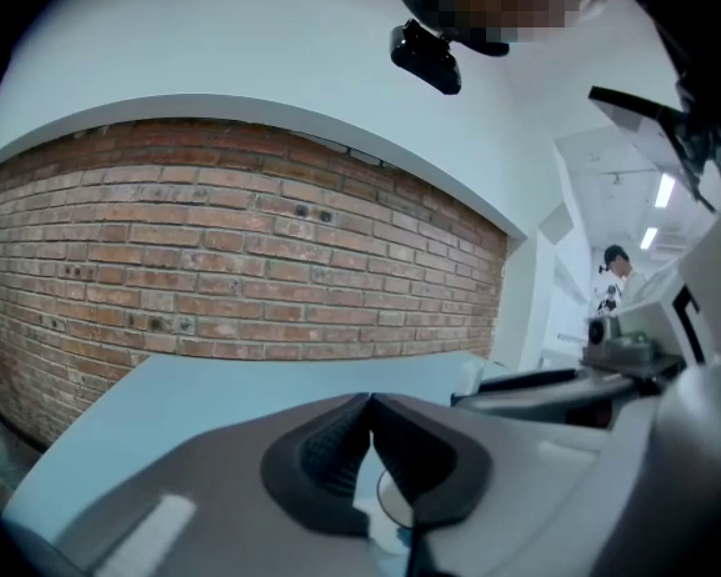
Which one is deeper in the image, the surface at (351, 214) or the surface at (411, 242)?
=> surface at (411, 242)
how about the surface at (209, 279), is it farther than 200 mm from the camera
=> yep
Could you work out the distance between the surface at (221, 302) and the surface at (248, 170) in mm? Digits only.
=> 365
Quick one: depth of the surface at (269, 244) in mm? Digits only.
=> 472
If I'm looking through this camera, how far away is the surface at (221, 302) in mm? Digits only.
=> 433
